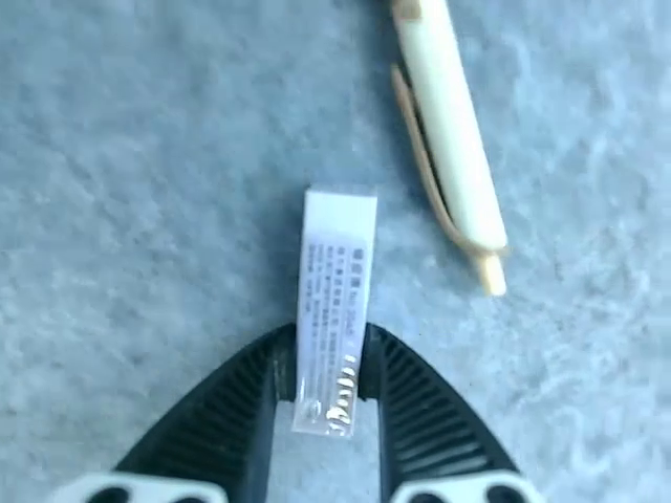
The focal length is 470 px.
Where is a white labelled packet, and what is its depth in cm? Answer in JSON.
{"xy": [338, 246], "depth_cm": 9.9}
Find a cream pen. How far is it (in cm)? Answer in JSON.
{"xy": [446, 137], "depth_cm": 10.0}
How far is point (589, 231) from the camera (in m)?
0.115
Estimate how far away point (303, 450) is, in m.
0.135
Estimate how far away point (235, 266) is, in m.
0.117
